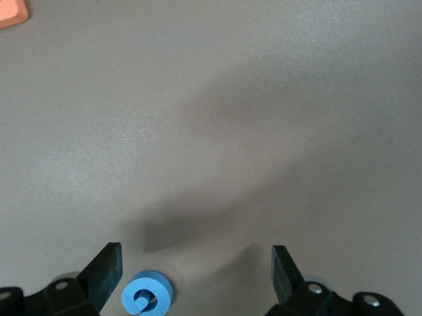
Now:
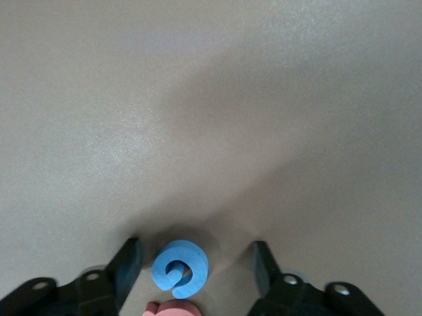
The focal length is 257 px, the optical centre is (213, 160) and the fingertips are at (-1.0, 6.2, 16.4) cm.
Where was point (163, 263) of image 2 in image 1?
[132, 291]
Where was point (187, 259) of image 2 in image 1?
[153, 288]
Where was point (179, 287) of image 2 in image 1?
[146, 312]
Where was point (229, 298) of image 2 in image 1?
out of view
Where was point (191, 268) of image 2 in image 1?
[156, 296]
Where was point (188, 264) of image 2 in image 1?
[153, 293]
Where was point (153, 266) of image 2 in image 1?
[123, 292]
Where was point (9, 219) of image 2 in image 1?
out of view
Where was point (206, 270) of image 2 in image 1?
[170, 298]
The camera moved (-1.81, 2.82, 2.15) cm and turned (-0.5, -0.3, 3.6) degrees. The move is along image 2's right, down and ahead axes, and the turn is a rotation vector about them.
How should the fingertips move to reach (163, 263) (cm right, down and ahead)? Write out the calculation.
Same point in image 1: (132, 291)
Lens distortion: small
Without the rotation = (132, 291) rotated by (0.5, 0.3, -3.6) degrees = (142, 293)
Disparity in y = 293 - 263 = 30 px
Pixels from centre = 293 - 160 = 133 px
Depth = (focal length * move down - pixels from centre * move ahead) / disparity = (257 * 2.82 - 133 * 2.15) / 30 = (724.74 - 285.95) / 30 = 438.79 / 30 = 14.6 cm
Right of the camera = (x - centre x) * depth / focal length = (163 - 213) * 14.6 / 257 = -2.8 cm
Down from the camera = (y - centre y) * depth / focal length = (263 - 160) * 14.6 / 257 = 5.9 cm
Offset = (right, down, depth) - fingertips = (-2.8, 5.9, 14.6) - (-1.0, 6.2, 16.4) = (-1.8, -0.3, -1.8) cm
If I closed now, would that point be between the fingertips? yes
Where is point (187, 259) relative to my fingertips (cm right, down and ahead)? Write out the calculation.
Same point in image 1: (153, 288)
Lens distortion: small
Without the rotation = (153, 288) rotated by (0.5, 0.3, -3.6) degrees = (163, 289)
Disparity in y = 289 - 259 = 30 px
Pixels from centre = 289 - 160 = 129 px
Depth = (focal length * move down - pixels from centre * move ahead) / disparity = (257 * 2.82 - 129 * 2.15) / 30 = (724.74 - 277.35) / 30 = 447.39 / 30 = 14.9 cm
Right of the camera = (x - centre x) * depth / focal length = (187 - 213) * 14.9 / 257 = -1.5 cm
Down from the camera = (y - centre y) * depth / focal length = (259 - 160) * 14.9 / 257 = 5.7 cm
Offset = (right, down, depth) - fingertips = (-1.5, 5.7, 14.9) - (-1.0, 6.2, 16.4) = (-0.5, -0.5, -1.5) cm
If I closed now, would that point be between the fingertips? yes
